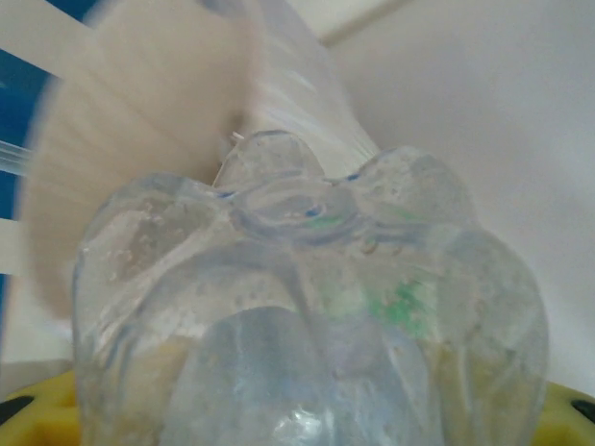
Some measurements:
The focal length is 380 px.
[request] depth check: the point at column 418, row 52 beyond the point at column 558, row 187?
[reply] Yes.
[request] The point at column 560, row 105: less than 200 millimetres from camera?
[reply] No.
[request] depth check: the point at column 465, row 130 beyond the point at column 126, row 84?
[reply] Yes.
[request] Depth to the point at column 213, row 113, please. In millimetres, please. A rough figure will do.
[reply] 419 millimetres.
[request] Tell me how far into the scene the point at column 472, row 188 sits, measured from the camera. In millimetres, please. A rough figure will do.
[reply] 402 millimetres.
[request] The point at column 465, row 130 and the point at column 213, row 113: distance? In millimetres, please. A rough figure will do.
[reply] 281 millimetres.
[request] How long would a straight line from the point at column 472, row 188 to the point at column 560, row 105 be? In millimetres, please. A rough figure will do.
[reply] 114 millimetres.
